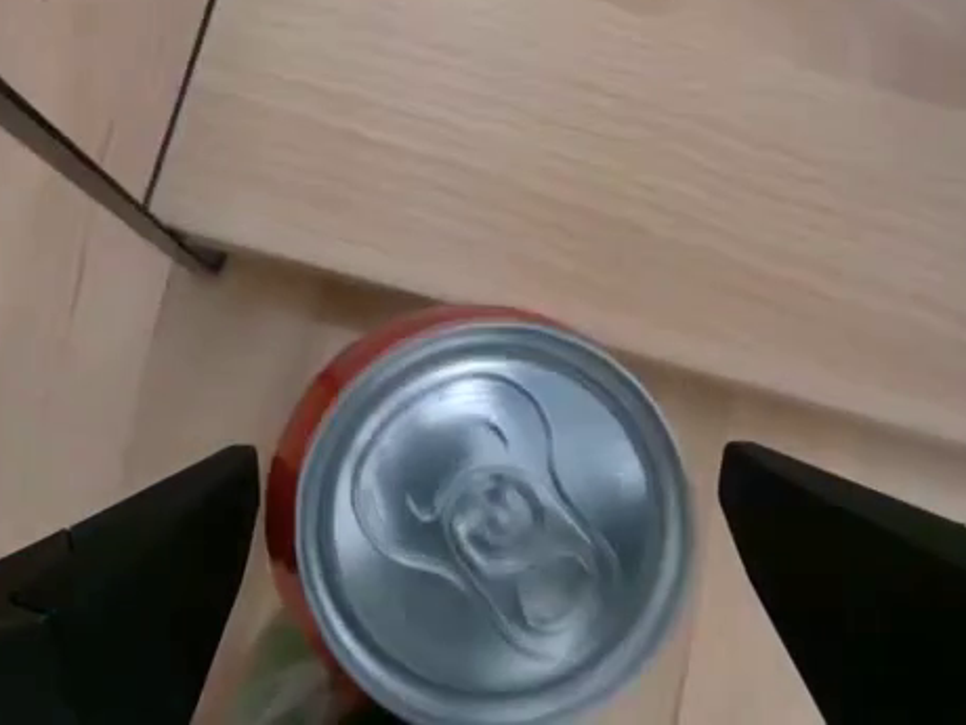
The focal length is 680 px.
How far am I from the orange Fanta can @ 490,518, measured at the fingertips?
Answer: approximately 0.015 meters
